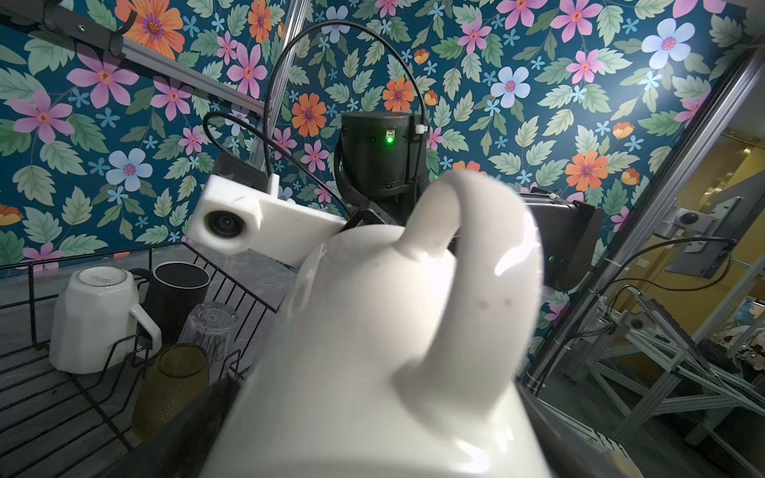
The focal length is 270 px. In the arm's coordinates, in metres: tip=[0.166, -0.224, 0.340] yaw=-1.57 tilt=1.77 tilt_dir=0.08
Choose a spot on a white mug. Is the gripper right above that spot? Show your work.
White mug: at (99, 309)
Where the gripper would land: (364, 397)
Offset right in the picture ≈ -0.265 m
Offset up in the picture ≈ 0.218 m
Picture right, in the arm's axes = (cos(yaw), sin(yaw)) = (cos(-1.57), sin(-1.57)) = (0.001, -1.000)
Picture up, in the arm's axes = (-sin(yaw), cos(yaw)) = (1.000, 0.001)
Move = offset right × picture right + offset up × picture up = -0.265 × (0.001, -1.000) + 0.218 × (1.000, 0.001) = (0.218, 0.265) m
Goal = tip + move = (0.166, -0.224) + (0.218, 0.265) = (0.384, 0.041) m
Distance to move = √(0.218² + 0.265²) = 0.343 m
Lined up (within 0.02 m)? 0.343 ≥ 0.02, so no
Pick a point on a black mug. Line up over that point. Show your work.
Black mug: at (179, 281)
Where the gripper would land: (364, 397)
Offset right in the picture ≈ -0.234 m
Offset up in the picture ≈ 0.314 m
Picture right, in the arm's axes = (cos(yaw), sin(yaw)) = (cos(-1.57), sin(-1.57)) = (0.001, -1.000)
Picture up, in the arm's axes = (-sin(yaw), cos(yaw)) = (1.000, 0.001)
Move = offset right × picture right + offset up × picture up = -0.234 × (0.001, -1.000) + 0.314 × (1.000, 0.001) = (0.314, 0.234) m
Goal = tip + move = (0.166, -0.224) + (0.314, 0.234) = (0.480, 0.010) m
Distance to move = √(0.314² + 0.234²) = 0.392 m
Lined up before moving (within 0.02 m)? 0.392 ≥ 0.02, so no
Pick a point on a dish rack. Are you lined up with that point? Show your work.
Dish rack: at (65, 414)
Where the gripper would land: (364, 397)
Offset right in the picture ≈ -0.254 m
Offset up in the picture ≈ 0.180 m, ignoring height (the point only appears below the landing spot because of the viewpoint)
Picture right, in the arm's axes = (cos(yaw), sin(yaw)) = (cos(-1.57), sin(-1.57)) = (0.001, -1.000)
Picture up, in the arm's axes = (-sin(yaw), cos(yaw)) = (1.000, 0.001)
Move = offset right × picture right + offset up × picture up = -0.254 × (0.001, -1.000) + 0.180 × (1.000, 0.001) = (0.180, 0.254) m
Goal = tip + move = (0.166, -0.224) + (0.180, 0.254) = (0.346, 0.030) m
Distance to move = √(0.180² + 0.254²) = 0.311 m
Lined up (within 0.02 m)? 0.311 ≥ 0.02, so no
